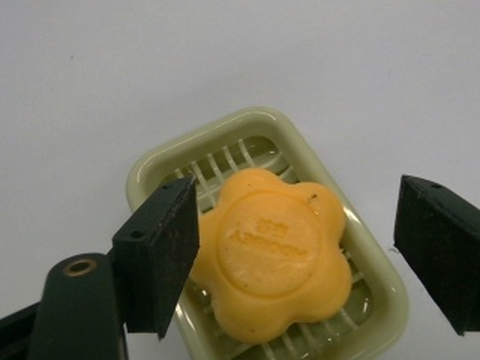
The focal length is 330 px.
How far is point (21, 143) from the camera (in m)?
0.190
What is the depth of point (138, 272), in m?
0.067
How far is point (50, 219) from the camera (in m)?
0.171
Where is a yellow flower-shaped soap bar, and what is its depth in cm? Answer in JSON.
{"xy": [272, 269], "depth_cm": 11.1}
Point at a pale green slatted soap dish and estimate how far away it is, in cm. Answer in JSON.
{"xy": [254, 138], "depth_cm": 16.9}
